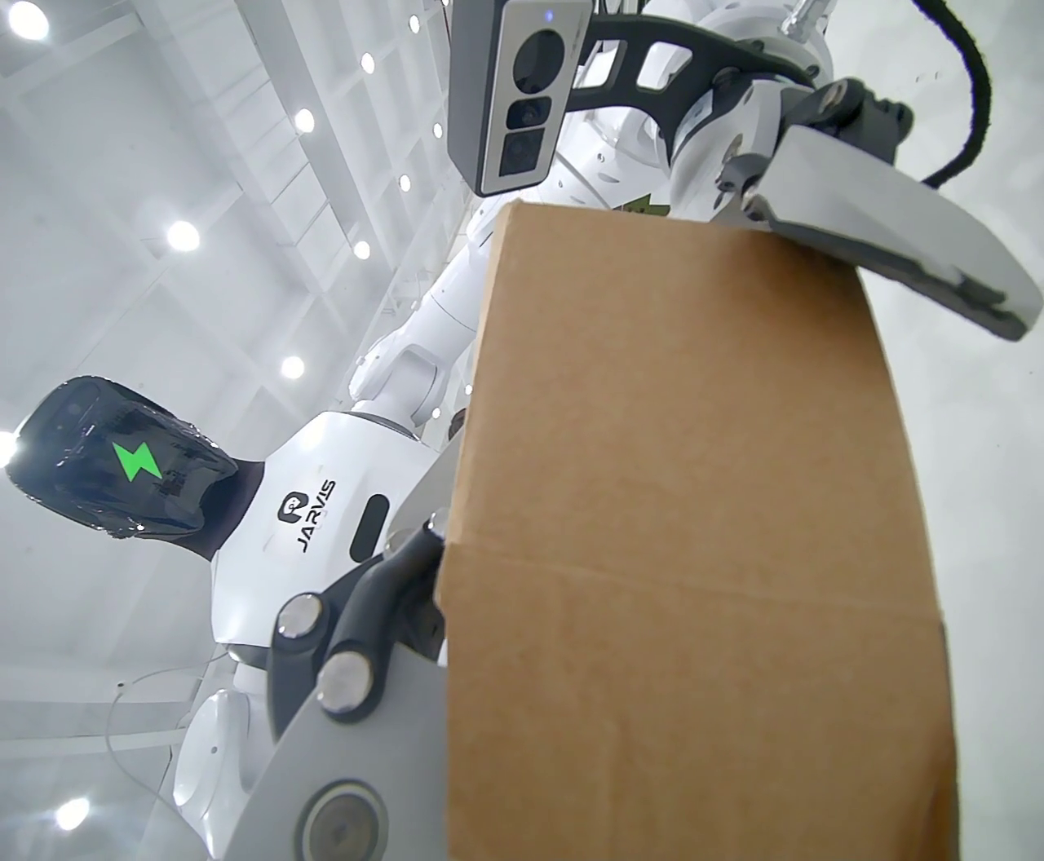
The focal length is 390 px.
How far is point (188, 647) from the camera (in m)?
3.753
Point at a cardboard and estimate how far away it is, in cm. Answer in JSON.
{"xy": [687, 587], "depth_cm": 5.3}
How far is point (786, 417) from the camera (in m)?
0.063
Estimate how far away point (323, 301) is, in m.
4.294
